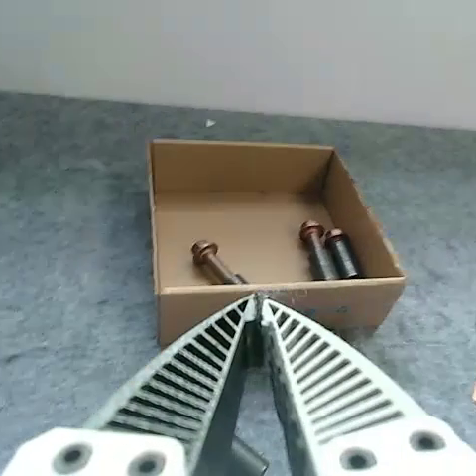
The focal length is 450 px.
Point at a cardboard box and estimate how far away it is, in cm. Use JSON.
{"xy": [240, 195], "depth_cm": 39.4}
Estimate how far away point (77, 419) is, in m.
0.239
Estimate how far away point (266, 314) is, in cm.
12.1
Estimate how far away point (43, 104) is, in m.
0.446
